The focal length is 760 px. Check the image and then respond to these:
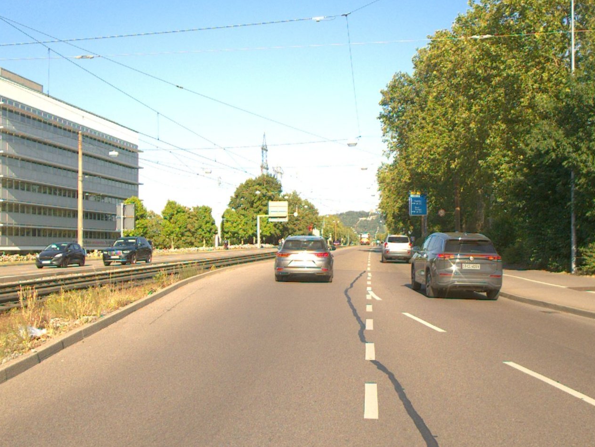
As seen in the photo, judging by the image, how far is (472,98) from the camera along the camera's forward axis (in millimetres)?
37720

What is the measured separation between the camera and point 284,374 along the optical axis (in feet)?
27.3

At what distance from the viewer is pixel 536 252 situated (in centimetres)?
3350

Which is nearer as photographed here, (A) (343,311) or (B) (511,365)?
(B) (511,365)

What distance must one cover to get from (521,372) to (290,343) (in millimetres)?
3313

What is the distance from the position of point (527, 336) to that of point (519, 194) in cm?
2459

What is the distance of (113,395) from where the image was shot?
7201 mm

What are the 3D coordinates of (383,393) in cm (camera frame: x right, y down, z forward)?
(84, 157, 744)

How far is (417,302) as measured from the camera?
17.8m

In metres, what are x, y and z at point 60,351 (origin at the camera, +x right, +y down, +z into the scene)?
(-2.92, 1.49, 9.42)

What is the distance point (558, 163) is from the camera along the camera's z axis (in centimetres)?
3254

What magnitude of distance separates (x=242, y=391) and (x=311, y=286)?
1485 centimetres

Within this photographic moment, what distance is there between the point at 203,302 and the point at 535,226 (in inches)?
853

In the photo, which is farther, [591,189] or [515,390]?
[591,189]

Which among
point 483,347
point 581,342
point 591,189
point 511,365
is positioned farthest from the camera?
point 591,189

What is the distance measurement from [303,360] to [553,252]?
25460 mm

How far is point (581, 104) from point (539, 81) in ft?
23.9

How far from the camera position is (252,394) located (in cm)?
738

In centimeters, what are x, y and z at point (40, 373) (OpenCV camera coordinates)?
(-275, 153, 820)

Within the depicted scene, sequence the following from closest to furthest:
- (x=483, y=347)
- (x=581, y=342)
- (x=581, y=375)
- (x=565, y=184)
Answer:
(x=581, y=375), (x=483, y=347), (x=581, y=342), (x=565, y=184)

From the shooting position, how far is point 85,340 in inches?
417

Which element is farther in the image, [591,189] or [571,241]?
[571,241]

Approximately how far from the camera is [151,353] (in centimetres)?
963
